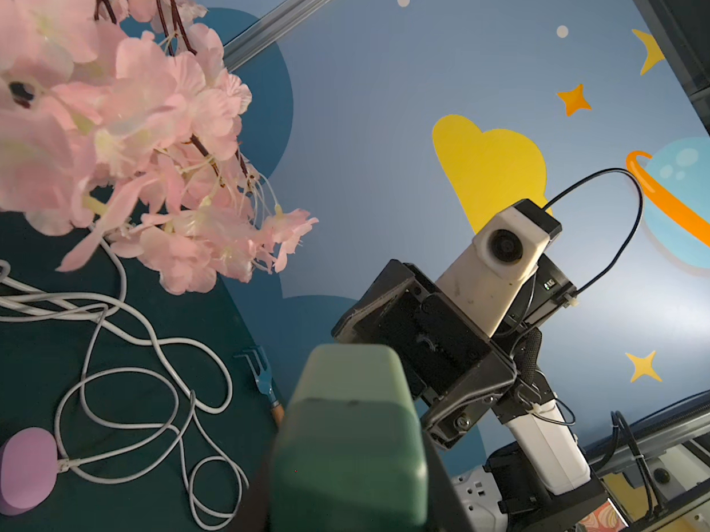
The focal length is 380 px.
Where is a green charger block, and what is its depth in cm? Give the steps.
Location: (365, 457)
Endpoints: (276, 440), (421, 440)
Span in pixels = 421 − 276 = 145 px
Real span ≈ 2.8 cm
Depth = focal length × real span ÷ span in pixels = 380 × 2.8 ÷ 145 = 7.3 cm
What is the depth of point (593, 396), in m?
0.730
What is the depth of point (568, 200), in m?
0.729
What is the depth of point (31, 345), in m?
0.387
